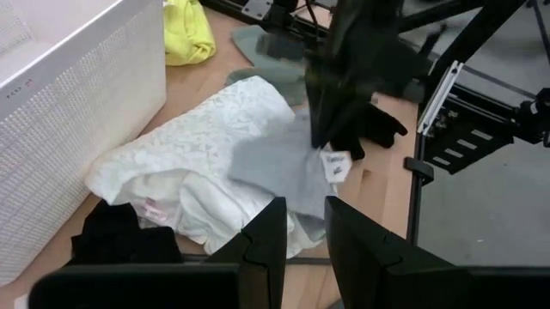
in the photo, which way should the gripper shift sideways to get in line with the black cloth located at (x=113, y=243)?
Left
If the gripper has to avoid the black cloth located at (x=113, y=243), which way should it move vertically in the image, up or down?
Up
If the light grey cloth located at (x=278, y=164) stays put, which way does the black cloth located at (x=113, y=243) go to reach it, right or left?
Right
